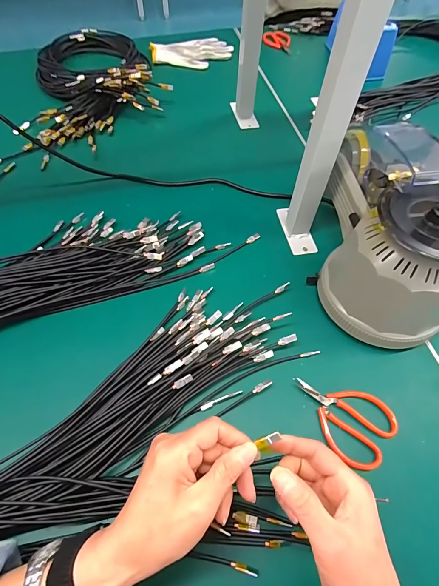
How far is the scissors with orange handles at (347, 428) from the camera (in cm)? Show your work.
Endpoints: (294, 378), (381, 464)
Actual size ~ 13.7 cm
Size in the image = sqrt((381 - 294)**2 + (464 - 378)**2) = 122 px
Focal length ~ 320 px
Distance from the camera = focal length * actual size / size in the image = 320 * 13.7 / 122 = 35.9 cm
